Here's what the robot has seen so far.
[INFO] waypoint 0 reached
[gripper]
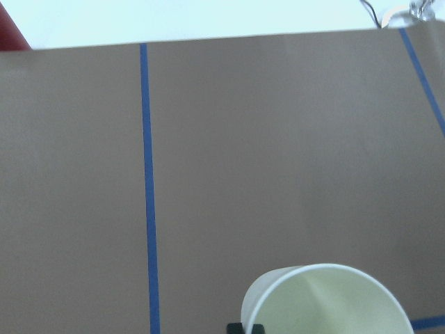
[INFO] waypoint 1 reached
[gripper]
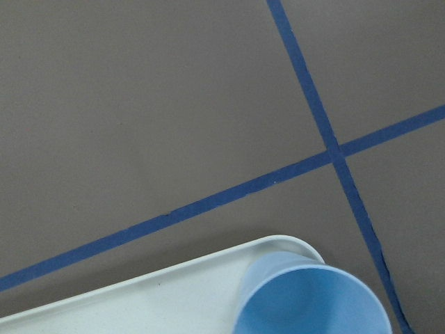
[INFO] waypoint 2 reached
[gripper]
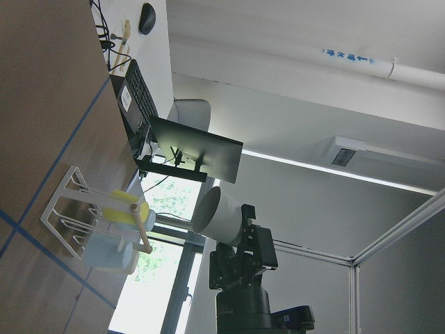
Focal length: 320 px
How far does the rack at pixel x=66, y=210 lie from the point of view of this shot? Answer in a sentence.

From the lens, the rack at pixel x=66, y=210 is about 28.1 inches away.

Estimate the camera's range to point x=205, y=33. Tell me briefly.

The camera is separated from point x=205, y=33 by 97.4 inches.

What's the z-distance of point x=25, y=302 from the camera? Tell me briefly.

Point x=25, y=302 sits 24.9 inches from the camera.

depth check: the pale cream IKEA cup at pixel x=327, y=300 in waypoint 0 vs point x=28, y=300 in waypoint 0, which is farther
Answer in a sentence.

Out of the pale cream IKEA cup at pixel x=327, y=300 in waypoint 0 and point x=28, y=300 in waypoint 0, the one further from the camera is point x=28, y=300 in waypoint 0.

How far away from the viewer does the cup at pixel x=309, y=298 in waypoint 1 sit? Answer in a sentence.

The depth of the cup at pixel x=309, y=298 in waypoint 1 is 9.1 inches.

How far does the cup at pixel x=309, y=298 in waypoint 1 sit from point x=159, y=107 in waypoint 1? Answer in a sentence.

Measured point to point, point x=159, y=107 in waypoint 1 and the cup at pixel x=309, y=298 in waypoint 1 are 7.0 inches apart.

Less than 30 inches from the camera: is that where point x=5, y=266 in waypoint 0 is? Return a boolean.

True

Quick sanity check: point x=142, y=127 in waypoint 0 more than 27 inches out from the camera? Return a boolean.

False

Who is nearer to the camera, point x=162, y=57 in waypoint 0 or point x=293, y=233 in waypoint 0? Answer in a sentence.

Of point x=162, y=57 in waypoint 0 and point x=293, y=233 in waypoint 0, the camera is closer to point x=293, y=233 in waypoint 0.

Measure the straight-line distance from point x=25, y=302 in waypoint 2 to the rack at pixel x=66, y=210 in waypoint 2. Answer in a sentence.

The estimated distance from the rack at pixel x=66, y=210 in waypoint 2 to point x=25, y=302 in waypoint 2 is 7.7 inches.

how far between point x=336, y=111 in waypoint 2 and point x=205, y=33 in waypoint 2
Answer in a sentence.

Going straight from point x=336, y=111 in waypoint 2 to point x=205, y=33 in waypoint 2 covers 45.5 inches.

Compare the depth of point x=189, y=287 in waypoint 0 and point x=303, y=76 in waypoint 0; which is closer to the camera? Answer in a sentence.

For point x=189, y=287 in waypoint 0 versus point x=303, y=76 in waypoint 0, closer to the camera is point x=189, y=287 in waypoint 0.

